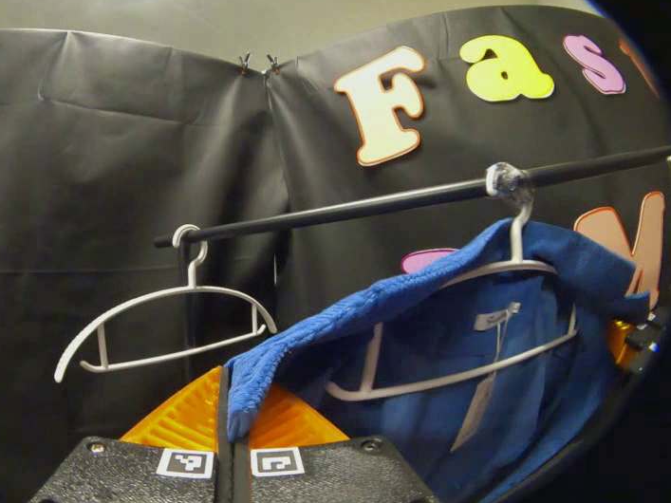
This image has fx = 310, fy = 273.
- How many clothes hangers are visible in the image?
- Two hangers.
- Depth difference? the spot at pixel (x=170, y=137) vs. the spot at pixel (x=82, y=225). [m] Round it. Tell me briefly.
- 0.20 metres farther.
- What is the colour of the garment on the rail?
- The garment is blue.
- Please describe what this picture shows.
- A gripper with orange fingers is holding the edge of a garment that hangs on a rail beside an empty hanger, in front of a dark backdrop decorated with large letters.
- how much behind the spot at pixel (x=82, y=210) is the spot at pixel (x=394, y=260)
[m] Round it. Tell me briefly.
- By about 0.31 metres.
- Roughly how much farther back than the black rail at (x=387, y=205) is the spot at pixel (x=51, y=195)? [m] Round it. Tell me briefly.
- 0.07 metres more distance.
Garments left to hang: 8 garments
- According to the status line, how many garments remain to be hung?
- There are 8 garments left to hang.
